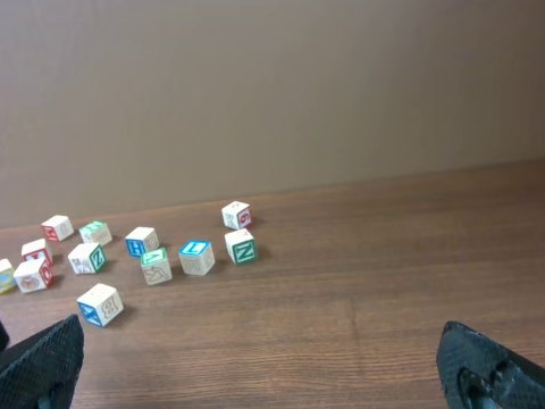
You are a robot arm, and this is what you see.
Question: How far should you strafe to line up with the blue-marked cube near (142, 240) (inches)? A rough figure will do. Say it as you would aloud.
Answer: Left: six inches.

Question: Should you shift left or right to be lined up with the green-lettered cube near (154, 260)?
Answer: Left.

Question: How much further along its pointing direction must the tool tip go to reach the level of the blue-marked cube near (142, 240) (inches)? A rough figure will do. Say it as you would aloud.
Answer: Fourteen inches.

